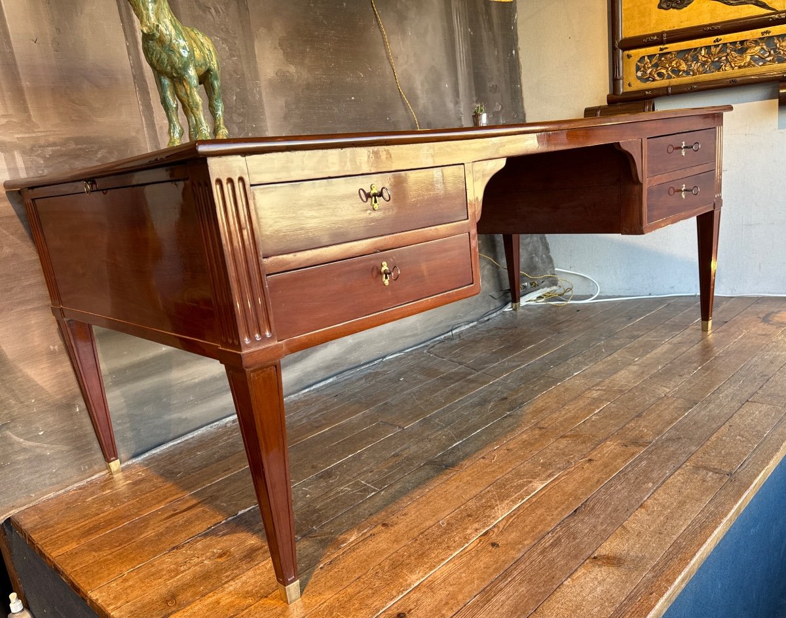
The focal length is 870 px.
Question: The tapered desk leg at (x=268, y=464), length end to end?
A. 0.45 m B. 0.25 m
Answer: A. 0.45 m

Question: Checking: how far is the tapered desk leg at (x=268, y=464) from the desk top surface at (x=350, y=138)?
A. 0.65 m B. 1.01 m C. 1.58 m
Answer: A. 0.65 m

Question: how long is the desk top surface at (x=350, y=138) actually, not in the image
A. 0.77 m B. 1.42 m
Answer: B. 1.42 m

